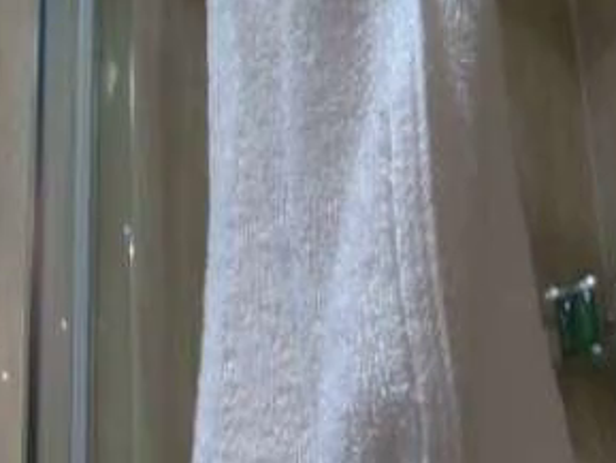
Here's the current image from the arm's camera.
**Question:** Checking: how far is point column 82, row 131 from my camera right now in inches? No need to be exact. Tell me briefly.
**Answer:** Looking through the camera, point column 82, row 131 is about 20in away.

**Question:** Checking: how far is point column 73, row 438 from my camera right now in inches? No need to be exact. Tell me briefly.
**Answer:** Looking through the camera, point column 73, row 438 is about 18in away.

**Question:** Checking: how far is point column 602, row 293 from my camera right now in inches? No need to be exact. Tell me briefly.
**Answer:** Looking through the camera, point column 602, row 293 is about 40in away.

**Question:** Checking: how far is point column 572, row 11 from my camera right now in inches? No need to be exact. Tell me briefly.
**Answer:** Looking through the camera, point column 572, row 11 is about 49in away.

**Question:** Checking: how far is point column 65, row 263 from my camera right now in inches? No need to be exact. Tell me briefly.
**Answer:** Looking through the camera, point column 65, row 263 is about 19in away.

**Question:** Checking: how far is point column 60, row 321 from my camera right now in inches? No need to be exact. Tell me briefly.
**Answer:** Looking through the camera, point column 60, row 321 is about 19in away.

**Question:** Could you check if point column 22, row 180 is closer to the camera than 70in?
**Answer:** yes

